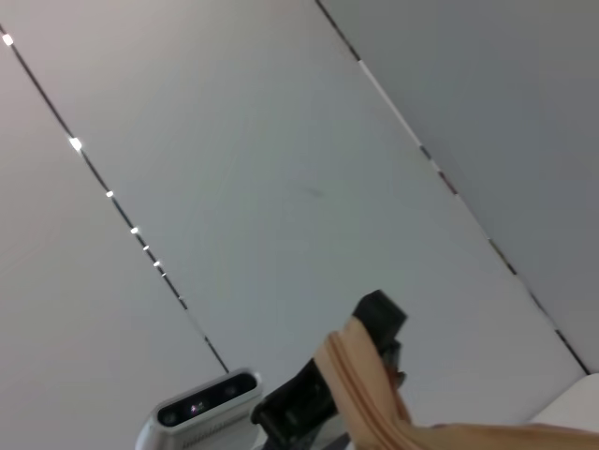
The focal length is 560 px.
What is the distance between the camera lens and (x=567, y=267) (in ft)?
2.225

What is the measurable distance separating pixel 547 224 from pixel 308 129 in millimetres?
330

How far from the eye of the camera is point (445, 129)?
730mm

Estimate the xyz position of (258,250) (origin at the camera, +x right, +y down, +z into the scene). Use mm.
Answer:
(-63, 32, 755)

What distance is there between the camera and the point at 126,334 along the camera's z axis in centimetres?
72.2

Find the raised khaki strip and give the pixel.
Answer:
[360, 395]

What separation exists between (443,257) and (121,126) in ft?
1.540

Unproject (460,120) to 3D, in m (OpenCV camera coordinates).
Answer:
(0.189, -0.130, 0.695)

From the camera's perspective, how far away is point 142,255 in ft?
2.421

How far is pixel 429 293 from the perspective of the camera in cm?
77.2

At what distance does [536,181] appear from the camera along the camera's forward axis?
63.9cm

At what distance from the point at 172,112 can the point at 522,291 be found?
536 mm

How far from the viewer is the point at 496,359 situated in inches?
30.29

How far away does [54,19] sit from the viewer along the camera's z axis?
768 millimetres

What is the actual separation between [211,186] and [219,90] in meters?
0.134
